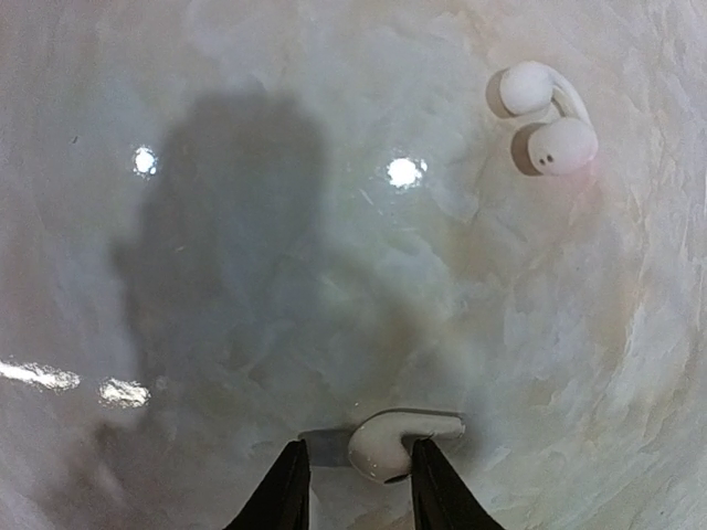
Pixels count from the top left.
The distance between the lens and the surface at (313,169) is 8.0 centimetres.
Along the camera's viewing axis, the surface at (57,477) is 9.4 centimetres out.
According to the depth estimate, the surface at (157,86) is 7.3 centimetres from the camera.
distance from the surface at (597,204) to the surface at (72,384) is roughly 15.9 centimetres
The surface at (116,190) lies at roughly 7.7 centimetres from the camera.
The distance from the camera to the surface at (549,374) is 9.6 centimetres.
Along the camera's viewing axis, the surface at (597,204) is 8.7 centimetres out.
